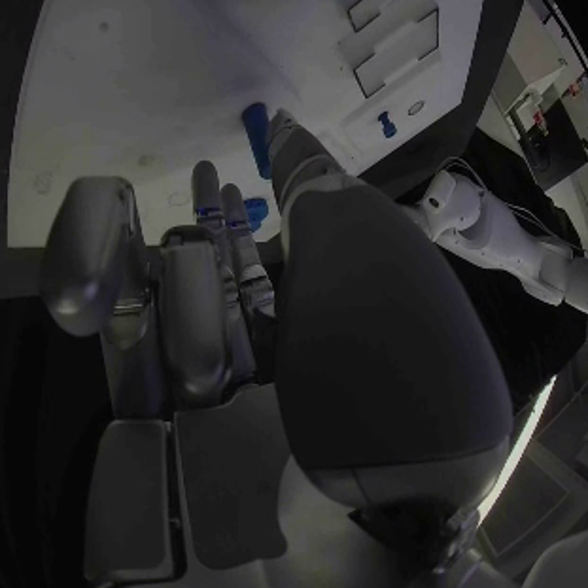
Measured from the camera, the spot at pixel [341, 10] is 10.4 cm away.
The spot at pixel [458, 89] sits 24.0 cm from the camera.
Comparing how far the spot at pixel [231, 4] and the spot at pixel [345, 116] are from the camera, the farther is the spot at pixel [345, 116].
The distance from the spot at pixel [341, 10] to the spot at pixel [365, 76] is 4.3 cm.
